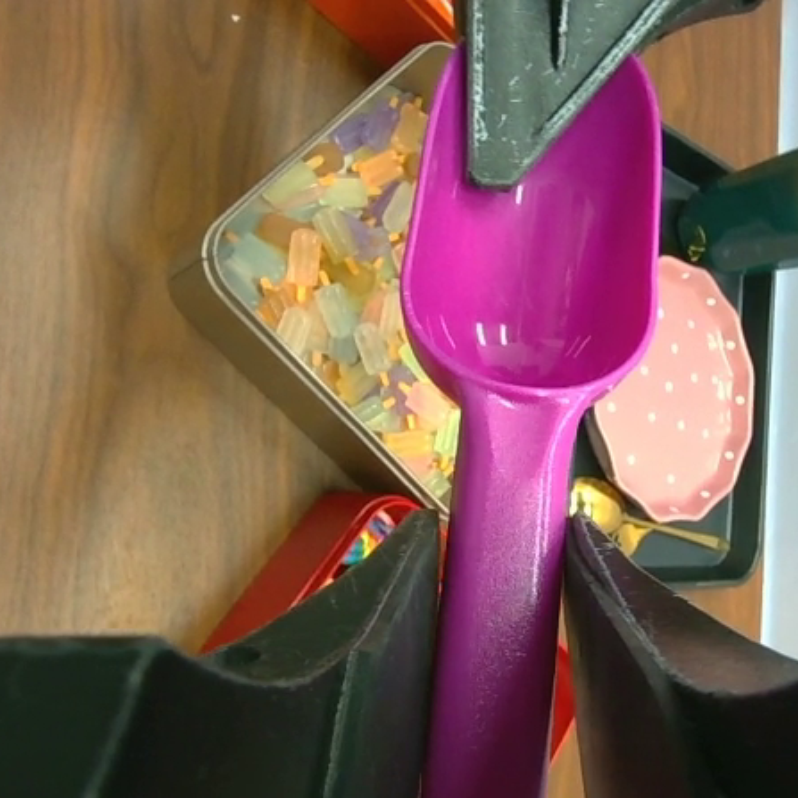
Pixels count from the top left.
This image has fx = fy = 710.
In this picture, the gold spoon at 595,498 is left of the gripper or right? right
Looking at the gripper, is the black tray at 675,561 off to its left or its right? right
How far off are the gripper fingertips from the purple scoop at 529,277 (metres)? around 0.065 metres
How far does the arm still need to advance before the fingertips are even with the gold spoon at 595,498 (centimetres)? around 19.8 centimetres
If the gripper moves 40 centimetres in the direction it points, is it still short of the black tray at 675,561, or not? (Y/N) N
